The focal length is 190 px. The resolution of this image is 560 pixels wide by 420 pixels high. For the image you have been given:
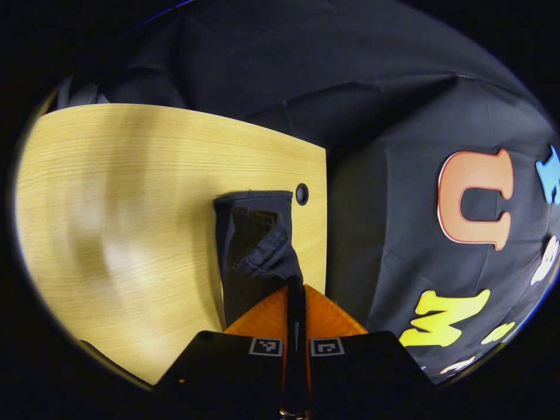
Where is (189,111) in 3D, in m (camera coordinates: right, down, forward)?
(-0.128, -0.151, 0.200)

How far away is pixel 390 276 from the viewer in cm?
38.9

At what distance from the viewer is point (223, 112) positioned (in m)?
0.592

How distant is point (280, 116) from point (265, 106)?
0.070 metres

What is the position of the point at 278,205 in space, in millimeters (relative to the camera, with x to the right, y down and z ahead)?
(-3, -10, 348)

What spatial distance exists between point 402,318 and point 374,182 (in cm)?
44.7

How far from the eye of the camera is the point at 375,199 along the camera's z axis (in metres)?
0.402

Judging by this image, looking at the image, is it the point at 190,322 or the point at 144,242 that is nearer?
the point at 144,242

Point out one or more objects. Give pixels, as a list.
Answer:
- jeans (256, 245)

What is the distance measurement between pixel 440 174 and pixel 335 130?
32.8 centimetres

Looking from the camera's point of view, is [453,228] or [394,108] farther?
[394,108]

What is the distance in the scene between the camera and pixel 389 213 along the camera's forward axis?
15.04 inches

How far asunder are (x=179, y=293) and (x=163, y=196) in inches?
5.60

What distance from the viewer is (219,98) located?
1.765 feet

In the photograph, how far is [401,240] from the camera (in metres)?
0.368

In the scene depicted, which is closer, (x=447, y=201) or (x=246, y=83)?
(x=447, y=201)

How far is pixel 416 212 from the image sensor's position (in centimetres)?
34.1

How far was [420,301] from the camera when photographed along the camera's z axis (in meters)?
0.330
